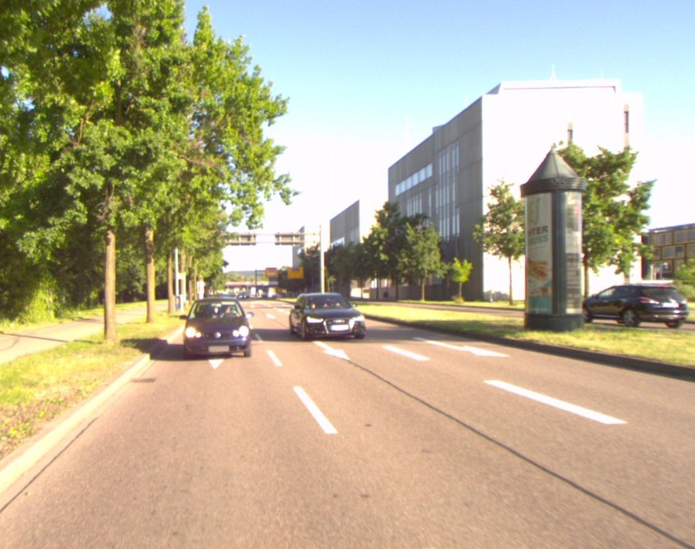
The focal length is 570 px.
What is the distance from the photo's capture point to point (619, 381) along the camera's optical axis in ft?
36.1

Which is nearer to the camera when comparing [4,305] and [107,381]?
[107,381]

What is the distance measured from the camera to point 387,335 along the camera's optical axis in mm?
20813

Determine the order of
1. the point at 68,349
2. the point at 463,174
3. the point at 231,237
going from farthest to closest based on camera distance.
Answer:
the point at 463,174 → the point at 231,237 → the point at 68,349

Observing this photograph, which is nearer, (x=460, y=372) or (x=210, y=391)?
(x=210, y=391)

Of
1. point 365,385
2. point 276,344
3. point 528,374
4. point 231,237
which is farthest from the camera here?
point 231,237

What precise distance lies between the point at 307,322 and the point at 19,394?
1085cm

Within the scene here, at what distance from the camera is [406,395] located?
9301 millimetres

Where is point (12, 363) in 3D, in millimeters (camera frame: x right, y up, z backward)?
(-7842, -2070, -12011)

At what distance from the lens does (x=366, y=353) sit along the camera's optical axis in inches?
597

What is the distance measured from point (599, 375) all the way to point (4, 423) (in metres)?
10.0

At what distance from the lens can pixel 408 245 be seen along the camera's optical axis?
79.0 metres

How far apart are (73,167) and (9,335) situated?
9.70 m

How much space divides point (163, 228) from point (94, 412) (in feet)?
73.8

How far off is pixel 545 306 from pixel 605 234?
69.1 feet

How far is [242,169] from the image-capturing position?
24640 millimetres

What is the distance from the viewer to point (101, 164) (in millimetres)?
12252

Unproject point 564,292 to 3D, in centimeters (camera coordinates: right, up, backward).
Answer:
(575, -53, -1766)

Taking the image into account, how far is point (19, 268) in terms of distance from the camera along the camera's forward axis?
20359mm

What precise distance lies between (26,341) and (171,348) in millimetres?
4929

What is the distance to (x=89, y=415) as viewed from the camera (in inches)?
284

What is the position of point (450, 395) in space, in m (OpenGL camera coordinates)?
(1.48, -1.89, -9.36)

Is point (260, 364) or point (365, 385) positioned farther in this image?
point (260, 364)
